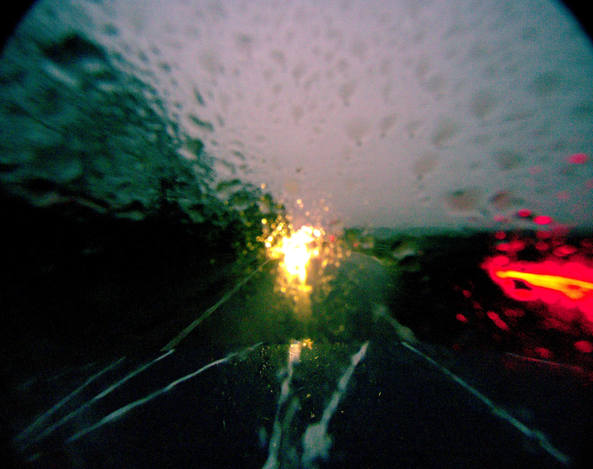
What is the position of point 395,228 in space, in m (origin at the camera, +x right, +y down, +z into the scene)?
(1.05, -0.09, 2.23)

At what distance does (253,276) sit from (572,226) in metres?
8.24

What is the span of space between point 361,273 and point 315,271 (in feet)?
6.44

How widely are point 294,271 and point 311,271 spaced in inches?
29.5

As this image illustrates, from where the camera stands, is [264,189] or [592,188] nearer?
[592,188]

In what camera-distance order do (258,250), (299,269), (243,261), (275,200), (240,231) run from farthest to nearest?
(275,200) → (240,231) → (258,250) → (243,261) → (299,269)

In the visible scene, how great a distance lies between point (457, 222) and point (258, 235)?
132ft

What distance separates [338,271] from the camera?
9164mm

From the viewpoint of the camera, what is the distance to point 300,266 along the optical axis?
35.3 feet

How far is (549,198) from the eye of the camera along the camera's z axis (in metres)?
1.62

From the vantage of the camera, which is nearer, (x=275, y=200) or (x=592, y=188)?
(x=592, y=188)

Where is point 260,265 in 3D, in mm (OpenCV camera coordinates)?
(-2143, 1659, 11939)

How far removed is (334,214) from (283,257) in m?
13.0

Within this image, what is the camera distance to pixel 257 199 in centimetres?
4857

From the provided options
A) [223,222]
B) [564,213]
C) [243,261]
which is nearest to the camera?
[564,213]

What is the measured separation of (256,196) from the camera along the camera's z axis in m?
50.2

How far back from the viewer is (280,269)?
1018 cm

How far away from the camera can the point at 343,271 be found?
8997 mm

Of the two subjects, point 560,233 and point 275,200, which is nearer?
point 560,233

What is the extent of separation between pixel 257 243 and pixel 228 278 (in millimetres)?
31722

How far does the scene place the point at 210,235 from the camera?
19164mm

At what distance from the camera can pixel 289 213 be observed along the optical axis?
259 ft

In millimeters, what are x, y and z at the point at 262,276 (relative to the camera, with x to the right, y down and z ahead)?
(-1439, 1625, 8429)
